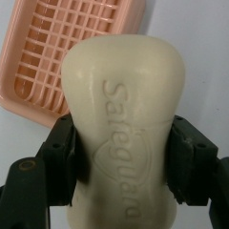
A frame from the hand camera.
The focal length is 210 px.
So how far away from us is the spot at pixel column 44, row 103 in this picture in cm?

15.8 cm

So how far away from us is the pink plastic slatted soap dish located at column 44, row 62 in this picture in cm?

15.9 cm

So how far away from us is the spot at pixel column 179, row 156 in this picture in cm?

8.1 cm

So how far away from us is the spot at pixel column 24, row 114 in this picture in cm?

14.6 cm

